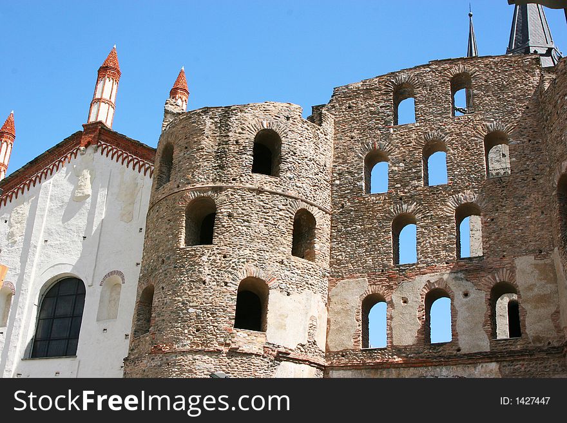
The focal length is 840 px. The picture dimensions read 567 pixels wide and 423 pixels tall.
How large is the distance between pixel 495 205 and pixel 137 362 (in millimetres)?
9648

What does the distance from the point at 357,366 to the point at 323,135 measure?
654cm

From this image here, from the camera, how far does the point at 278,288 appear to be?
2025 centimetres

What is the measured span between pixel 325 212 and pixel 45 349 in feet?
28.9

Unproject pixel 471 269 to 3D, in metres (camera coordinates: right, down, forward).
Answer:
(4.60, 1.42, 20.55)

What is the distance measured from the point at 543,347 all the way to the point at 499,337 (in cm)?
711

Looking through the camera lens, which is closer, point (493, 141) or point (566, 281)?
point (566, 281)

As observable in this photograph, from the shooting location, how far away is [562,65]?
2072 centimetres

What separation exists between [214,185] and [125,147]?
17.1 feet

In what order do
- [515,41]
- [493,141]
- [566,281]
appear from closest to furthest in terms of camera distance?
[566,281], [493,141], [515,41]

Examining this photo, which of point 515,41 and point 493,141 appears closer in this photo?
point 493,141

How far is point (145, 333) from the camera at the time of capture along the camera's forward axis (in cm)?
2036

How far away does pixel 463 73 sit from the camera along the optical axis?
915 inches

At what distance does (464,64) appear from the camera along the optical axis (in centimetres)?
2334

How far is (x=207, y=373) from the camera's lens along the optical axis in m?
19.0

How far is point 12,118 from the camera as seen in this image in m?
30.5

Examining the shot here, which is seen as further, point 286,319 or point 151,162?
point 151,162

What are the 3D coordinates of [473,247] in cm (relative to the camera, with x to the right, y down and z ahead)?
(658, 125, 2909)

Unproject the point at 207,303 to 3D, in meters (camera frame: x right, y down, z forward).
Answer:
(-1.79, 2.16, 19.66)

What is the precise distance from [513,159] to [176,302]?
9.27 meters

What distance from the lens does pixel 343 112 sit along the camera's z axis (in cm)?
2400

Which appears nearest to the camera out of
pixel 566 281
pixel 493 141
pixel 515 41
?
pixel 566 281

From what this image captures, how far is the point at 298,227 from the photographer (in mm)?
22359
